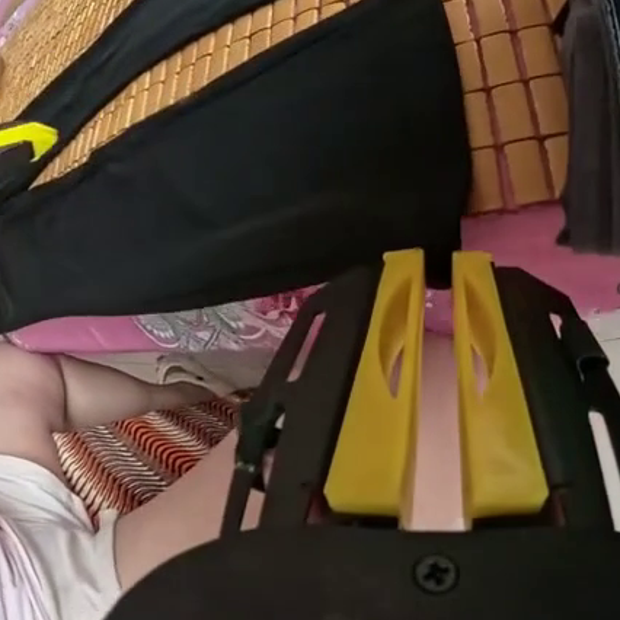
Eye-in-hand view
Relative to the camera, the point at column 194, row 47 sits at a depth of 321 mm.
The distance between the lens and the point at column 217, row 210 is 282 mm.
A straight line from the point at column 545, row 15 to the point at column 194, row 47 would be 295 mm long.
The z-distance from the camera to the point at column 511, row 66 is 172 mm.
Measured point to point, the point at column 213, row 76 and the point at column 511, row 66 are 234 mm apart.
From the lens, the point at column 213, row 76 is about 299 mm away.
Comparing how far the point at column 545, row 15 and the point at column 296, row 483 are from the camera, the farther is the point at column 545, row 15.
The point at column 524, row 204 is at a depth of 170 mm.
